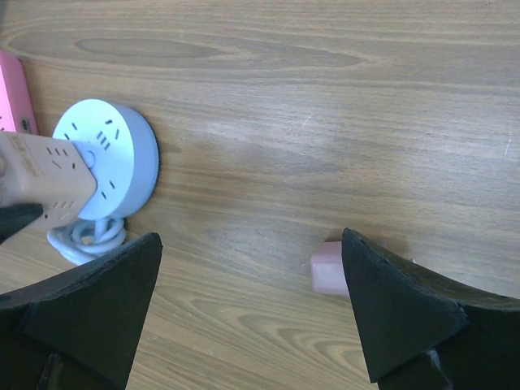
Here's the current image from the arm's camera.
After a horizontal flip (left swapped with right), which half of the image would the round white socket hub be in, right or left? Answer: Right
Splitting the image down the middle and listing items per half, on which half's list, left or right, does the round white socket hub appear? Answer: Left
